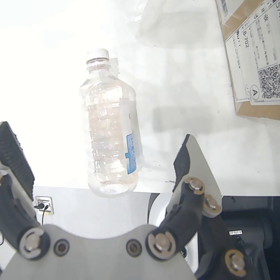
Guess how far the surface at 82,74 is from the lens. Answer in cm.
around 23.7 cm
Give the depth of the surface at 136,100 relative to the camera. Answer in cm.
around 24.1 cm
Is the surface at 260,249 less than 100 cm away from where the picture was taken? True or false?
true
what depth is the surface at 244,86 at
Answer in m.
around 0.203 m
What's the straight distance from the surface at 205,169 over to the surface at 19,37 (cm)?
around 31.9 cm
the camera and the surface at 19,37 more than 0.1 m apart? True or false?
true
